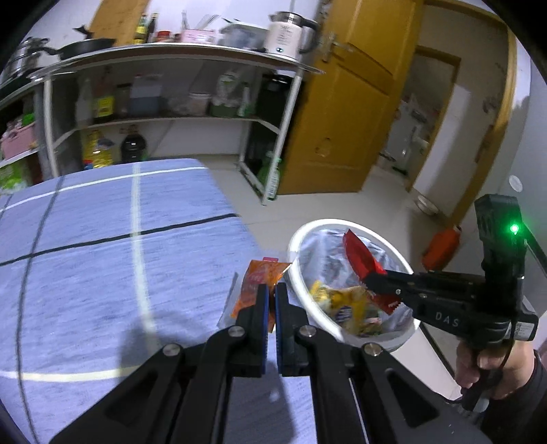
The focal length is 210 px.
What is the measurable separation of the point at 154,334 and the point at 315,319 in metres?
0.165

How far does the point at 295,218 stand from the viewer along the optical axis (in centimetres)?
108.2

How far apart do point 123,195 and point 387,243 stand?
464mm

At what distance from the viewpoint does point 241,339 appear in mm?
74

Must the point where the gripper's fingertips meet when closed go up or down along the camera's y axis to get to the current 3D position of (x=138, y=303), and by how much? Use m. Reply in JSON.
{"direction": "down", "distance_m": 0.028}

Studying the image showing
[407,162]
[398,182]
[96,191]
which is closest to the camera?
[96,191]

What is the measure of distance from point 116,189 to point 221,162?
1.100 metres

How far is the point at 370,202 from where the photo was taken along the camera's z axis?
4.952 feet

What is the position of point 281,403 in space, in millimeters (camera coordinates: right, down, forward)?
(9, 131, 124)

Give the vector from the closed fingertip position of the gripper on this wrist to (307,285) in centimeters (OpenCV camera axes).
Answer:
(7.7, 6.9, 28.5)

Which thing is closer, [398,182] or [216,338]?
[216,338]

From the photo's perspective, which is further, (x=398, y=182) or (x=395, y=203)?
(x=398, y=182)

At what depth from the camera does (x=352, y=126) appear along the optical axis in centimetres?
109.3

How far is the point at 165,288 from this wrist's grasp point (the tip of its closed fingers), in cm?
11.0

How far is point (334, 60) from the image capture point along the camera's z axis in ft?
2.388

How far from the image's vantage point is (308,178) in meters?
1.221

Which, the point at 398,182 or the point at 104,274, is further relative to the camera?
the point at 398,182

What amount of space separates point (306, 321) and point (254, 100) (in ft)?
4.003

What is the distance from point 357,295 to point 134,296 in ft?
1.025

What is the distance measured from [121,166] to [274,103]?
92.8 cm

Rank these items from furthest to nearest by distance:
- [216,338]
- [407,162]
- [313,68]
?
[407,162] > [313,68] > [216,338]

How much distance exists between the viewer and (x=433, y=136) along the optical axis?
1.643 metres

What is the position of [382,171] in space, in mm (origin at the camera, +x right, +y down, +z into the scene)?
(1527, -853, 2474)

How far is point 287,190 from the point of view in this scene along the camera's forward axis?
1.203 metres

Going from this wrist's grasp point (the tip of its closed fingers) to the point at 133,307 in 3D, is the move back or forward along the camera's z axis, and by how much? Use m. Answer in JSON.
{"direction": "forward", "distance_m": 0.020}

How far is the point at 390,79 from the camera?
35.87 inches

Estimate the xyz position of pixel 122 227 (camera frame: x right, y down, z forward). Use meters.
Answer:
(-0.183, -0.008, 0.214)
